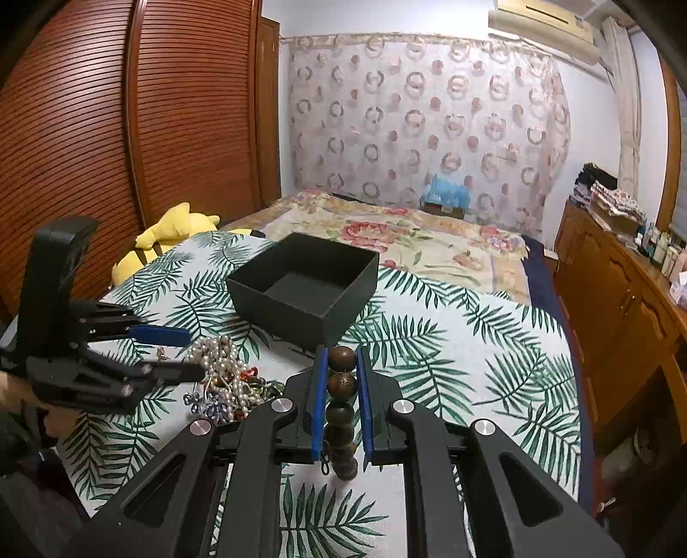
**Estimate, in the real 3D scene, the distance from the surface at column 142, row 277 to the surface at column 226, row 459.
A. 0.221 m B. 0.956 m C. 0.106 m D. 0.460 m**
D.

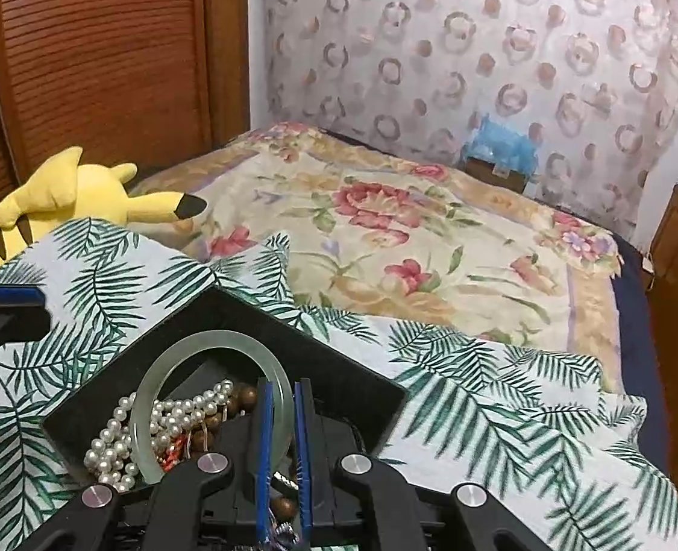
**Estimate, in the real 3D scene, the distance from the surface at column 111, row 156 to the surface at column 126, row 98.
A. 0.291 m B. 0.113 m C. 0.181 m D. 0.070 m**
C.

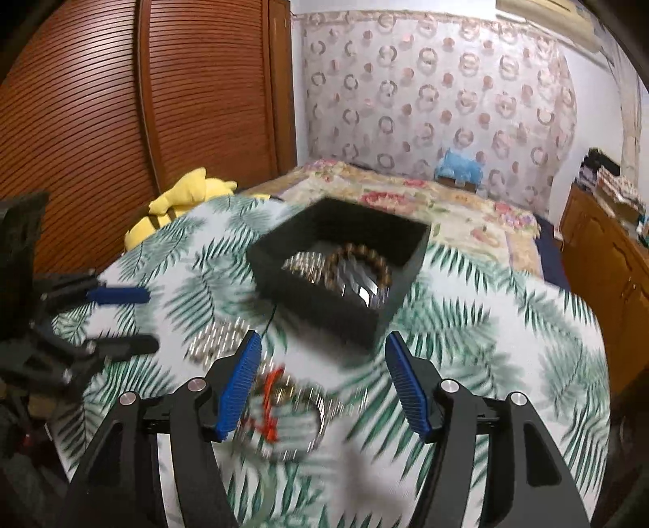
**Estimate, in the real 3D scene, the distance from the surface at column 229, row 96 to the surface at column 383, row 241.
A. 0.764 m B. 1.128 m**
B.

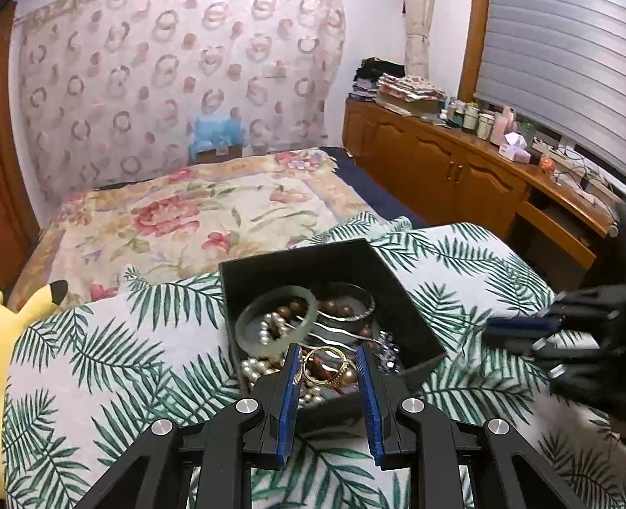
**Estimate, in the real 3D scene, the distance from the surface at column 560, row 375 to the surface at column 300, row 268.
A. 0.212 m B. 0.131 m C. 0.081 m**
A.

